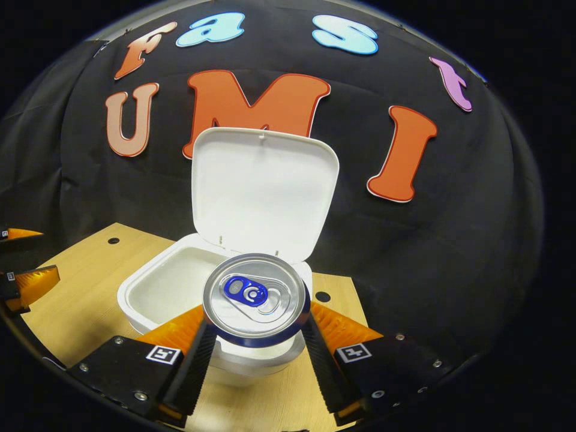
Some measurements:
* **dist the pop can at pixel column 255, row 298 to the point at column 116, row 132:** 787 mm
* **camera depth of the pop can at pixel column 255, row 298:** 104 mm
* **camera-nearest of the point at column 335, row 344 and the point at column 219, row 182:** The point at column 335, row 344
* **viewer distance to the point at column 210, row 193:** 257 mm
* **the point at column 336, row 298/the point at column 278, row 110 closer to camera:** The point at column 278, row 110
